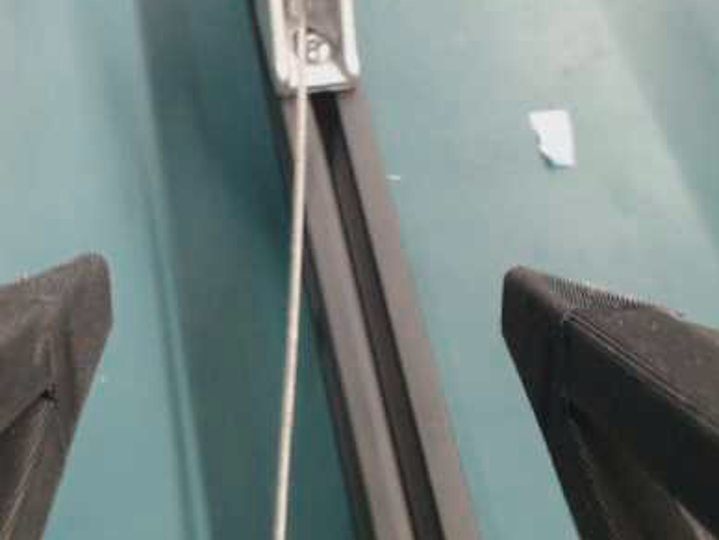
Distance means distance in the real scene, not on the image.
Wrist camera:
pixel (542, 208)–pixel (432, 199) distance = 2.8 cm
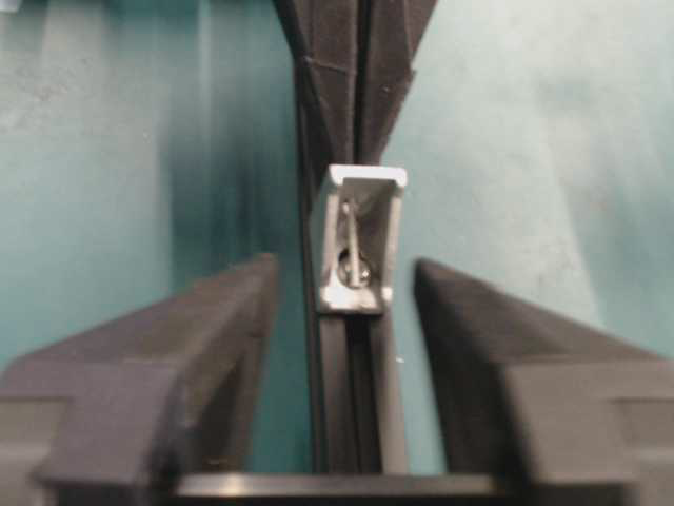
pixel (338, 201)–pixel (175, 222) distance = 6.9 cm
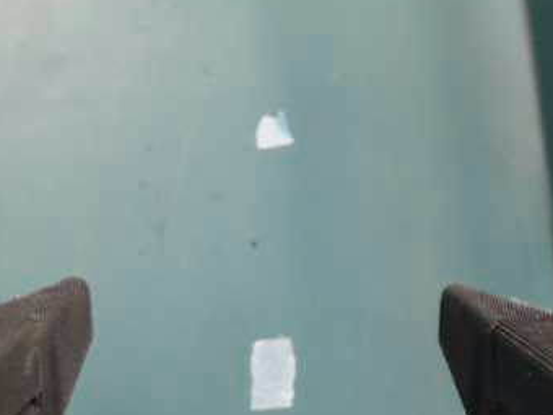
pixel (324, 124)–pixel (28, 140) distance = 8.0 cm
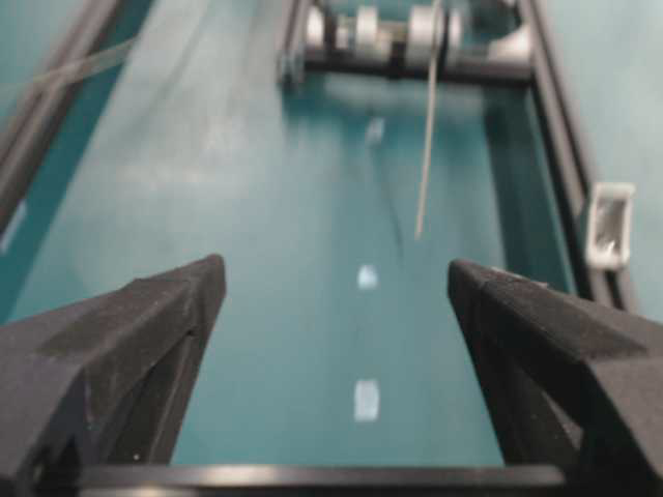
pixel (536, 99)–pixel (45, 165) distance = 30.6 cm
